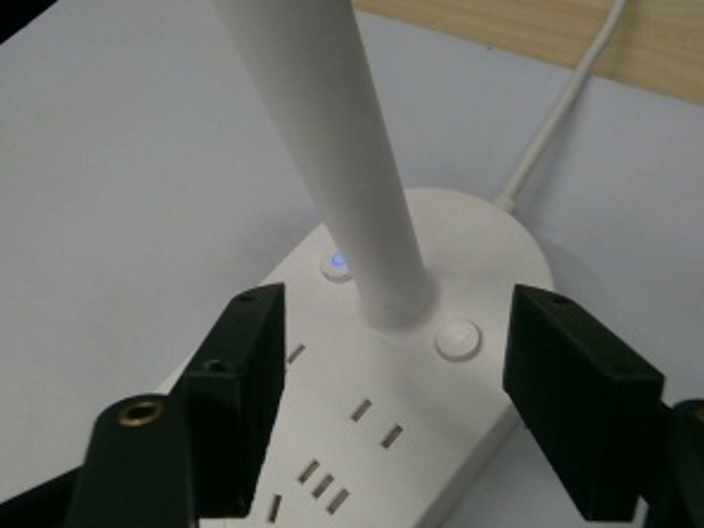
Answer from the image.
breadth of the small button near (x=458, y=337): 1.4 cm
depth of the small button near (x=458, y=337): 16.2 cm
